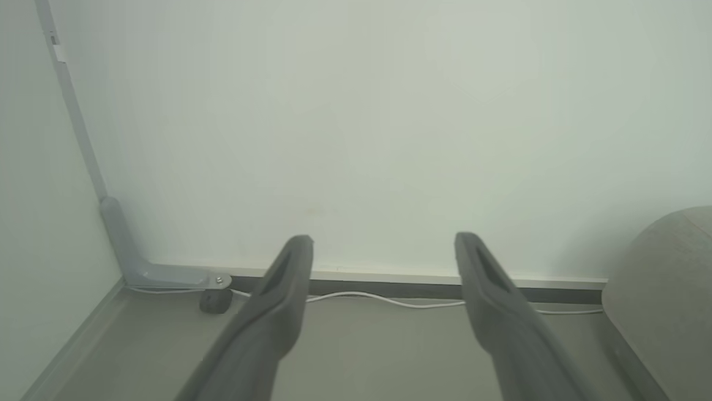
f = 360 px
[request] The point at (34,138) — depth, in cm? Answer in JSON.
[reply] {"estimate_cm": 55.1}
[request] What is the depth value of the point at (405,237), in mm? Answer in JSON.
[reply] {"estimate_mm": 760}
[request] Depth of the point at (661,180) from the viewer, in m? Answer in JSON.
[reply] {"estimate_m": 0.658}
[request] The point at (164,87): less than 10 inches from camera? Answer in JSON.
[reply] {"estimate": false}
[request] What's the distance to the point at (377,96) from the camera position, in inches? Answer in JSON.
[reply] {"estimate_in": 24.4}
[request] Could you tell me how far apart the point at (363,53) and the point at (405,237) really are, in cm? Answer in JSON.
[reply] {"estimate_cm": 36.9}
